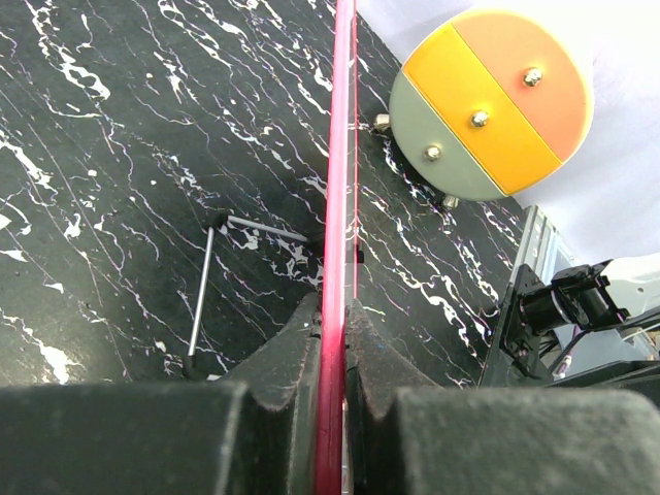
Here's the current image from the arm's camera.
The depth of the point at 636,238 is 82.5 centimetres.
The distance between the lens and the point at 315,58 is 64.0 centimetres.
In this image, the depth of the point at 205,263 is roughly 39.1 centimetres.
The estimated depth of the point at 611,164 from the camera is 77.1 centimetres.
The distance between the lens and the point at 241,195 is 45.1 centimetres.
The camera sees the point at 527,183 at a depth of 57.8 centimetres.
The distance between the camera and the point at 397,113 comes out to 60.3 centimetres.
